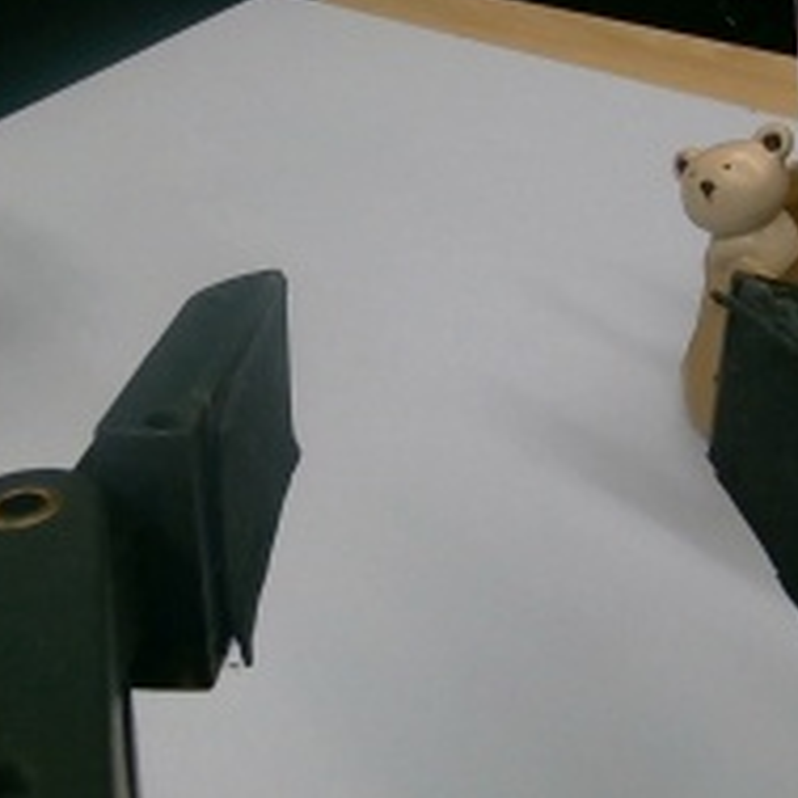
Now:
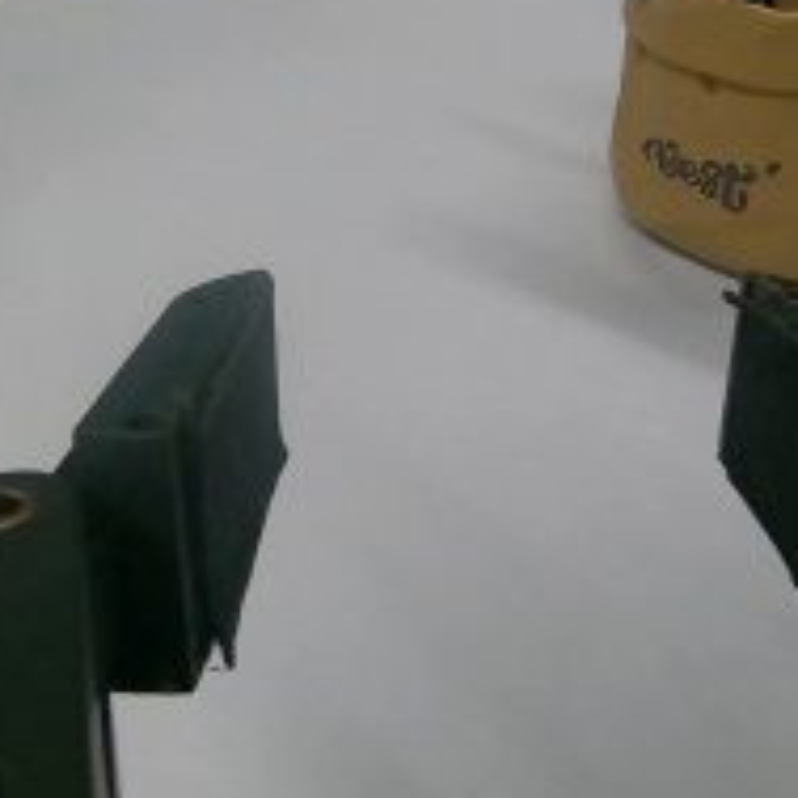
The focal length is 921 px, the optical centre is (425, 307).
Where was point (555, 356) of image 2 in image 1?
[623, 556]
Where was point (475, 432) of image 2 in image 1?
[551, 625]
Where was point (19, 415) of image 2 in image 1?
hidden
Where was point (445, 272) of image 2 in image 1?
[526, 457]
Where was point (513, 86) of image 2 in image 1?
[591, 264]
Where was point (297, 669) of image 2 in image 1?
out of view
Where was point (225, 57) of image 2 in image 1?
[325, 198]
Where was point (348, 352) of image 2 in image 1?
[439, 530]
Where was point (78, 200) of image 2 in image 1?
hidden
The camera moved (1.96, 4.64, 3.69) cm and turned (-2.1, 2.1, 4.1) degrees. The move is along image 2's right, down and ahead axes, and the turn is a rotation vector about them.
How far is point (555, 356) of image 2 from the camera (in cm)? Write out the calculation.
Match in image 1: (623, 556)
Lens distortion: small
With the camera's turn undone = (623, 556) rotated by (2.1, -2.1, -4.1) degrees = (602, 505)
Shift in y = 505 - 356 = 149 px
Pixels from centre = 505 - 307 = 198 px
Depth = (focal length * move down - pixels from centre * move ahead) / shift = (921 * 4.64 - 198 * 3.69) / 149 = (4273.44 - 730.62) / 149 = 3542.82 / 149 = 23.8 cm
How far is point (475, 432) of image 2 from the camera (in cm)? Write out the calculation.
Match in image 1: (551, 625)
Lens distortion: small
With the camera's turn undone = (551, 625) rotated by (2.1, -2.1, -4.1) degrees = (536, 578)
Shift in y = 578 - 432 = 146 px
Pixels from centre = 578 - 307 = 271 px
Depth = (focal length * move down - pixels from centre * move ahead) / shift = (921 * 4.64 - 271 * 3.69) / 146 = (4273.44 - 999.99) / 146 = 3273.45 / 146 = 22.4 cm
